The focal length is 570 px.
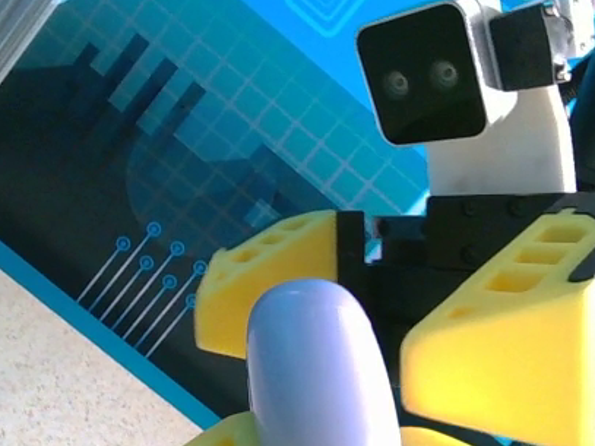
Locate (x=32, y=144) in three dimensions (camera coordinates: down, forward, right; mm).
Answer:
(-95, 710, -320)

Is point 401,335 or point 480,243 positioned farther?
point 401,335

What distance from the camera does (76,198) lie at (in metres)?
0.713

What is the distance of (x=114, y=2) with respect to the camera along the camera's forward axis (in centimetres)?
68.4

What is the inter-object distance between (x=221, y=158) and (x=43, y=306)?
10.31 inches

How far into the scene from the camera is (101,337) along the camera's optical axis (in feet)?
2.305

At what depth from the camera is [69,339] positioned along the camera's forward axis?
62.9 centimetres

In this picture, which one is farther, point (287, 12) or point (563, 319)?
point (287, 12)

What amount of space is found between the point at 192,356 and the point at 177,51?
370 millimetres

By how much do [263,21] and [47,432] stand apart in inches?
19.07

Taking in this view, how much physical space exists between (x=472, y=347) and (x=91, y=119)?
67.7cm

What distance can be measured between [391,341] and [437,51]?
9.8 centimetres

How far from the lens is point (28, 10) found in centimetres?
67.2

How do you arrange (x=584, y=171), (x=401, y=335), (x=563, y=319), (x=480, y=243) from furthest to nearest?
(x=584, y=171)
(x=401, y=335)
(x=480, y=243)
(x=563, y=319)

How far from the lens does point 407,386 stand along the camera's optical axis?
0.347 feet

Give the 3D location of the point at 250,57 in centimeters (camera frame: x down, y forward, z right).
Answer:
(-19.2, 67.9, -5.4)

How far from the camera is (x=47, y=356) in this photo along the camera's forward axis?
1.900ft

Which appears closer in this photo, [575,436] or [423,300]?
[575,436]

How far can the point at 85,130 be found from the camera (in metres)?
0.703

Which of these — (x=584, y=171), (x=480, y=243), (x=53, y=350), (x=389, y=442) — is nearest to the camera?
(x=389, y=442)

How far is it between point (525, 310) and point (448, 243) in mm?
84

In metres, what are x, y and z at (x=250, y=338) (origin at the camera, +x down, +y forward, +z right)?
(0.017, 0.086, -0.007)

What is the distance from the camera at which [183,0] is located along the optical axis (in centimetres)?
67.8
